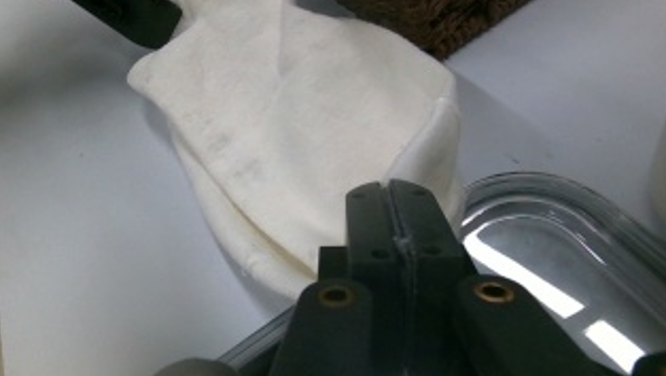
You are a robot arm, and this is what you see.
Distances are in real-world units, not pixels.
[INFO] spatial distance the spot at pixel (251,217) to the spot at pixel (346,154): 32 mm.
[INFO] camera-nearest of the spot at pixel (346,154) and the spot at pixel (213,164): The spot at pixel (346,154).
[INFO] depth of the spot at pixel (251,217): 129 mm.
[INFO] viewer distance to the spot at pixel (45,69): 257 mm.
